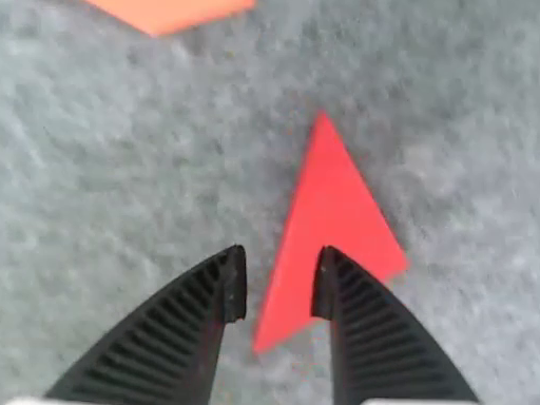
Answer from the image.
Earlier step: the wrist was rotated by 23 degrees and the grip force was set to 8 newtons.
What's the camera's distance to the point at (179, 133)? Answer: 6.6 in.
Give me the range from the camera to the point at (216, 175). Answer: 6.8 in.
Give me the depth of the point at (460, 141). Answer: 6.9 in.
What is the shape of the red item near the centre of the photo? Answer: A triangle
Depth reading at the red triangle seen at (333, 207)? Answer: 6.9 in.
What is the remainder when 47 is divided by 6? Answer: The remainder when 47 is divided by 6 is 5.
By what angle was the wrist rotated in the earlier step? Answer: 23 degrees
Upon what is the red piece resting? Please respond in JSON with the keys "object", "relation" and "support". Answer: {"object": "red piece", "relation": "on", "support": "grey mottled surface"}
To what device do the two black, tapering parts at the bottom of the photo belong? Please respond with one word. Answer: Gripper
